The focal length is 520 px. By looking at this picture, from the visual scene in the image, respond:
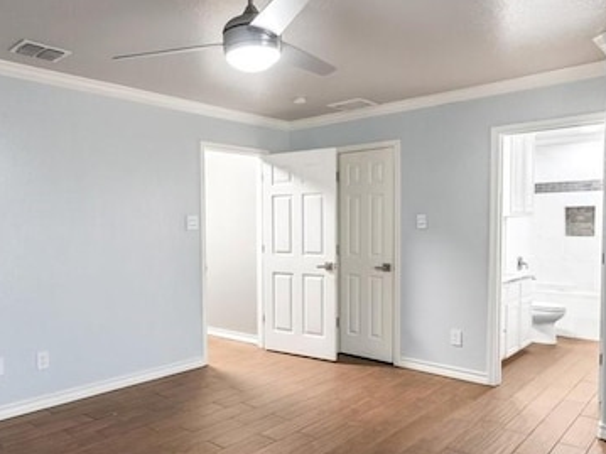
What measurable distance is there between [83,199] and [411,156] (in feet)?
9.38

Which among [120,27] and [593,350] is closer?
[120,27]

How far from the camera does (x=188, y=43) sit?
311 centimetres

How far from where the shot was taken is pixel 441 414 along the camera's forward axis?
3.72 metres

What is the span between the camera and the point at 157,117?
4385mm

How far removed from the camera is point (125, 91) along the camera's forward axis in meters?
4.08

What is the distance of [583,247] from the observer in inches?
253

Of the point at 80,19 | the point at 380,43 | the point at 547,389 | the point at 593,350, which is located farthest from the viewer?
the point at 593,350

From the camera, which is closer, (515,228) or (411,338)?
(411,338)

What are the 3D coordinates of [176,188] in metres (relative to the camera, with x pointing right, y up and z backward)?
(-1.14, 0.34, -4.52)

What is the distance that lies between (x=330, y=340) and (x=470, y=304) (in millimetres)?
1321

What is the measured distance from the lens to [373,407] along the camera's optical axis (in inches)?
150

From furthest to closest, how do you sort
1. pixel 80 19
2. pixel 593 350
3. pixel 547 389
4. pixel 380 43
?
pixel 593 350 > pixel 547 389 > pixel 380 43 > pixel 80 19

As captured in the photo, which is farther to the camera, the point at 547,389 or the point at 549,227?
the point at 549,227

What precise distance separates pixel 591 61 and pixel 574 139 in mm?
2701

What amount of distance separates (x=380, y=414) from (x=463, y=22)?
2550mm

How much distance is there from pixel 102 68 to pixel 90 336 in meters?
2.02

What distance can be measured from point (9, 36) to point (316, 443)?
3051 millimetres

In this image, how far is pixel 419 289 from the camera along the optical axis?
481cm

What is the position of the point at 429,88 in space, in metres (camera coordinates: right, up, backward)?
(1.01, 1.13, -4.46)

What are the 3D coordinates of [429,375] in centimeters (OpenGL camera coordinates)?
(109, -132, -468)

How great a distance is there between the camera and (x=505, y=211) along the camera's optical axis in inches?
201

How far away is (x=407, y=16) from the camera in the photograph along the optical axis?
9.61ft
